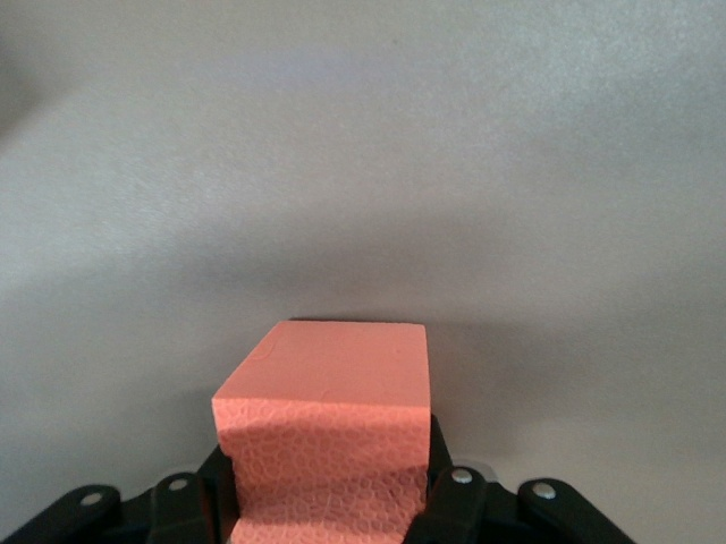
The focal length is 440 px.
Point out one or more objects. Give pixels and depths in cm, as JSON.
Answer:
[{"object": "orange block", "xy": [338, 367], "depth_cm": 13.7}]

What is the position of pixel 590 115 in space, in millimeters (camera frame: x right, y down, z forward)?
(77, -54, 148)

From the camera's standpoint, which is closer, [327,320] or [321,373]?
[321,373]

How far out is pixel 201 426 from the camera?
7.97 inches

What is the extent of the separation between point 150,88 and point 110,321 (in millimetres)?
102

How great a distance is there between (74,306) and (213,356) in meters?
0.07

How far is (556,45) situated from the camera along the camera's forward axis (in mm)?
145

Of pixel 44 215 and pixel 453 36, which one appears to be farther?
pixel 44 215

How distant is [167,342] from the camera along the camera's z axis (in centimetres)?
19.4

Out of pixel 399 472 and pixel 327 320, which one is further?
pixel 327 320

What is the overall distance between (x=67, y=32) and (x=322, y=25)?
0.330 ft

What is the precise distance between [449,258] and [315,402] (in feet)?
0.26

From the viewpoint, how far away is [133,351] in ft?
0.65

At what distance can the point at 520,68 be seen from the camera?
0.15m

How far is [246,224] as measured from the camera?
17.6cm

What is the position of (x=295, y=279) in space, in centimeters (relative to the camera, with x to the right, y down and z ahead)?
(-2.8, 0.2, 17.8)

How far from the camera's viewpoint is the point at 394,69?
15.4 centimetres

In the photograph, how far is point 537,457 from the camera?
182 mm
